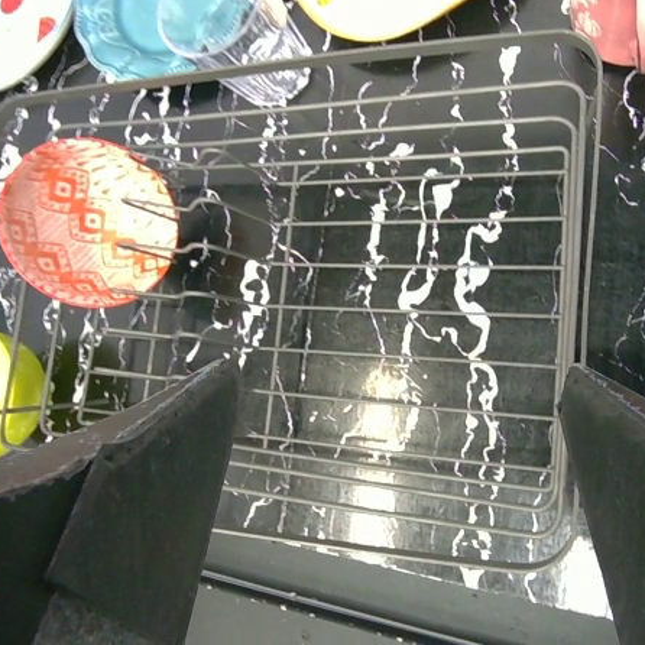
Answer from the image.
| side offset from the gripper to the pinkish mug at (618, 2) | right: 4.7 inches |
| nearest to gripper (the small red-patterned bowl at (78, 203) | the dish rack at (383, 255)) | the dish rack |
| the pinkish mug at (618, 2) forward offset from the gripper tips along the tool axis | 9.4 inches |
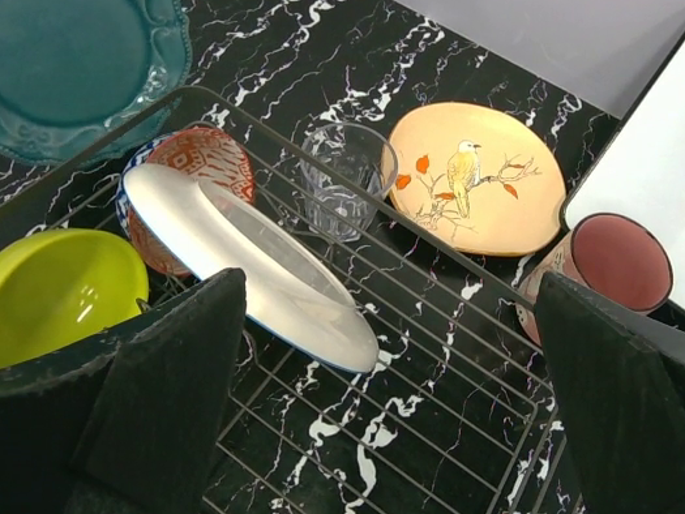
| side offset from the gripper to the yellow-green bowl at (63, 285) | left: 8.8 inches |
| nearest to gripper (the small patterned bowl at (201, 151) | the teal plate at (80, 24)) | the small patterned bowl |
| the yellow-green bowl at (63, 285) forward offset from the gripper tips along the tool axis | 4.2 inches |
